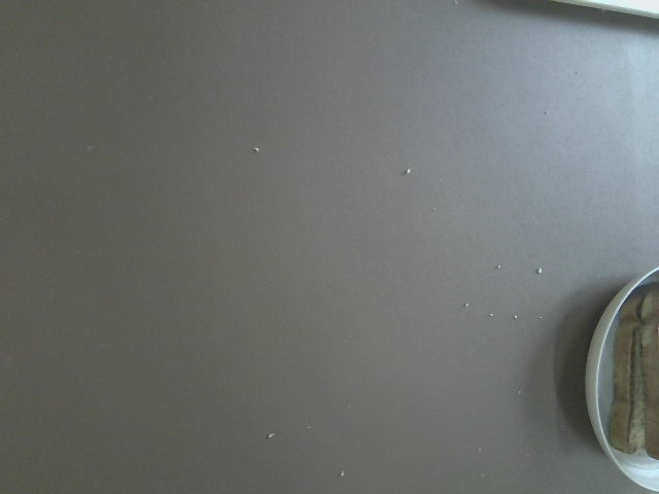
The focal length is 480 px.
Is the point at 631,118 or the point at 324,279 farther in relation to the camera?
the point at 631,118

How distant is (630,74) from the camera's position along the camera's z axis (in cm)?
42.4

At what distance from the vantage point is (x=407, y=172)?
354 millimetres

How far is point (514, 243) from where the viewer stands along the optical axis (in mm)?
386

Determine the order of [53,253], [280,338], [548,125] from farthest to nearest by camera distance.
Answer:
[548,125] → [280,338] → [53,253]

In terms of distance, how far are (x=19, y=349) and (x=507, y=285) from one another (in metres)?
0.340

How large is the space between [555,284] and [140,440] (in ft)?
1.098

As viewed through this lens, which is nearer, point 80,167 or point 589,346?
point 80,167

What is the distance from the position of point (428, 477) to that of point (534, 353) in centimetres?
13.1

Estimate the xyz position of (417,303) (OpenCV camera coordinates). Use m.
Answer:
(0.066, 0.040, 0.359)

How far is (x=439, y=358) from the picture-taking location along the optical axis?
365 mm

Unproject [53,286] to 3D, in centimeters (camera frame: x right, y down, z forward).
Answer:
(-16.2, 2.2, 27.9)

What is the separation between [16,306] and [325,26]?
264 millimetres

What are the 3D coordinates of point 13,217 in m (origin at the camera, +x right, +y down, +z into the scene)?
(-0.180, -0.018, 0.273)

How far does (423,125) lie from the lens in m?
0.358

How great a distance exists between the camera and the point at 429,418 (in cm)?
36.3

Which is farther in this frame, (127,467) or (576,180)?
(576,180)

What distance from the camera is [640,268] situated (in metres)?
0.431

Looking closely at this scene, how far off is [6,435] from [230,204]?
18.6 cm

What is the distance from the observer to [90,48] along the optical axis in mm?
284

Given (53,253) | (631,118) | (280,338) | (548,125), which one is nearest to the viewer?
(53,253)

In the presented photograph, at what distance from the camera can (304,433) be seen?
33.0cm
